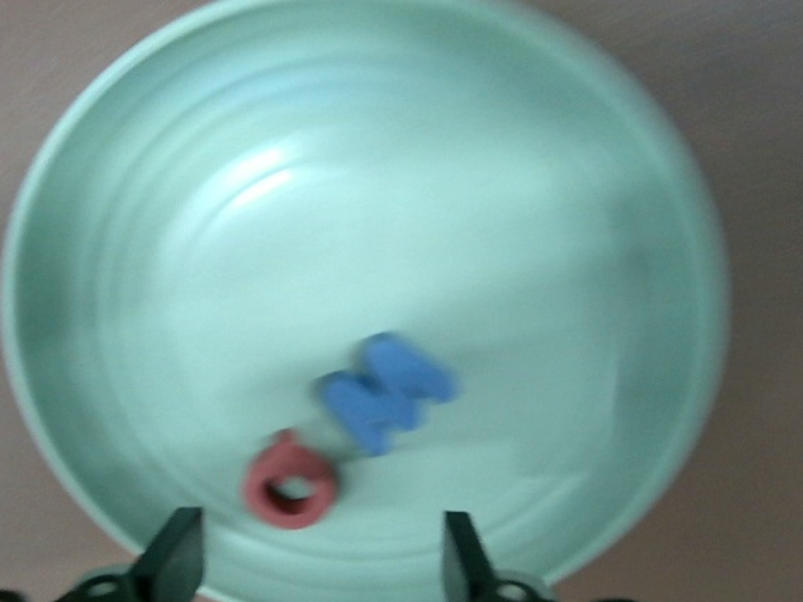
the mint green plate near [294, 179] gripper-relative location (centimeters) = left by 0.8, up by 11.0, forward by 0.1
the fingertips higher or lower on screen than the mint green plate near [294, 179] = lower
